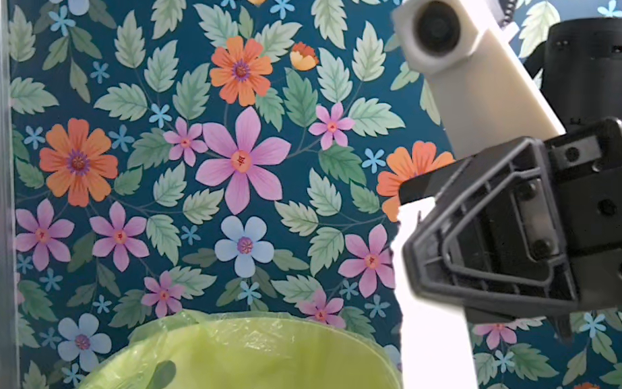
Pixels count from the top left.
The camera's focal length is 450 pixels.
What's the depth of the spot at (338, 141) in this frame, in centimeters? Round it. 63 cm
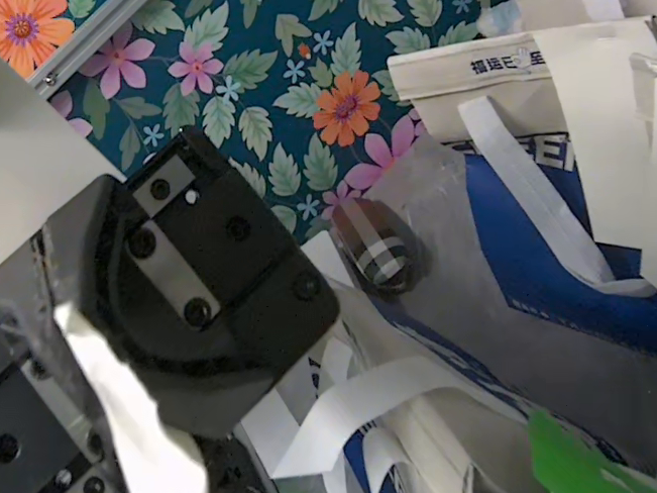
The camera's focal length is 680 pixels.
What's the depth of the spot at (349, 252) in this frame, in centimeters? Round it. 81 cm
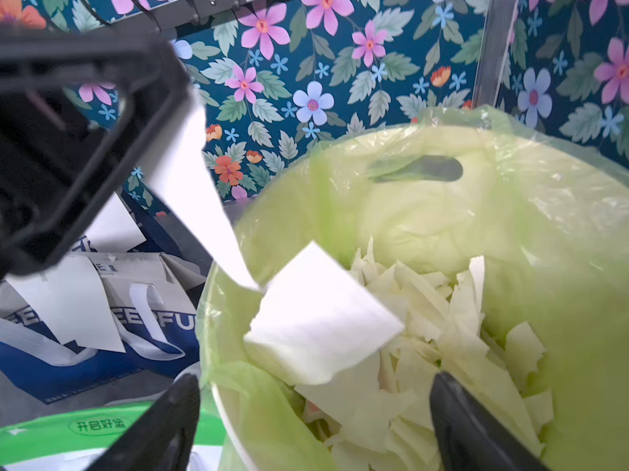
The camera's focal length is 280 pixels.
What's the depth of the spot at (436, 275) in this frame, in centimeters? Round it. 33 cm
